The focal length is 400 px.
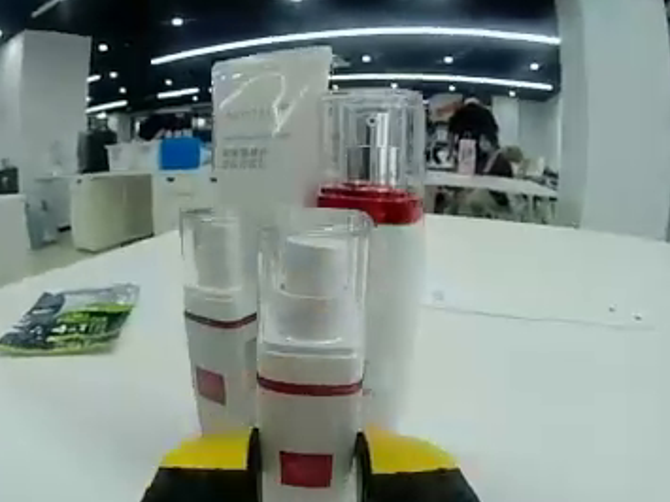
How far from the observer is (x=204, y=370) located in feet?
0.485

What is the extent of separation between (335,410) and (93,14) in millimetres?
5224

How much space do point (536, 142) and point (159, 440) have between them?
5.113 meters

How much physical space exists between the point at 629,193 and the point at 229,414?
260.6 centimetres

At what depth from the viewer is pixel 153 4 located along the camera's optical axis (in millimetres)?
3592

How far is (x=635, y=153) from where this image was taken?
73.80 inches

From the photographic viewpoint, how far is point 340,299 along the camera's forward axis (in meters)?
0.101

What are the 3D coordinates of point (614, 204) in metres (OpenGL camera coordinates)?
(1.707, 0.287, -1.990)

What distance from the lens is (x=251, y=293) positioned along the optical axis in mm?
148

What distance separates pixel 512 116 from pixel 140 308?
5.074m

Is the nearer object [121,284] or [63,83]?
[121,284]

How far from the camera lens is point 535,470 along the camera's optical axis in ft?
0.573

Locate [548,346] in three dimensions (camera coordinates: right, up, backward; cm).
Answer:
(19.5, -8.5, -31.9)

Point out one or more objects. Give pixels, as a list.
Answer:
- glossy white tabletop (642, 419)

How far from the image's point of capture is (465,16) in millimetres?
3586

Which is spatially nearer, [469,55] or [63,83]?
[63,83]

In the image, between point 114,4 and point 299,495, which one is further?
point 114,4

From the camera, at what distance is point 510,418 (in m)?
0.224
